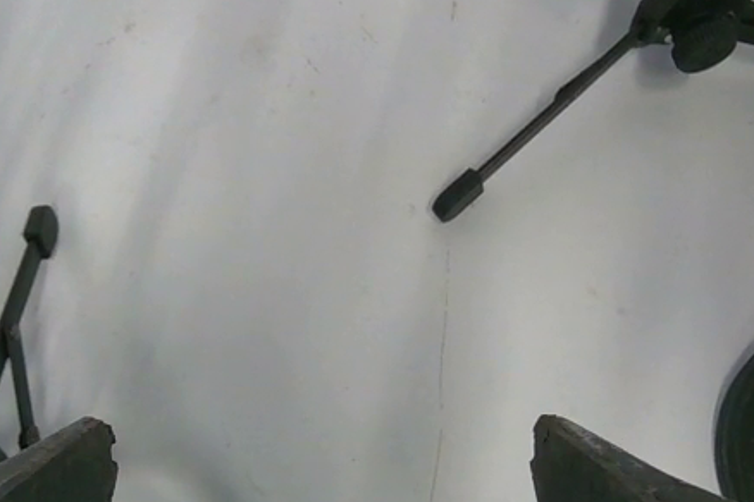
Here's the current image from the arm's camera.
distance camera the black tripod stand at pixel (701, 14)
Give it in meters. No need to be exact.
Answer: approx. 0.27 m
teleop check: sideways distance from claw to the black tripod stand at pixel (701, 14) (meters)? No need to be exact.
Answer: right: 0.14 m
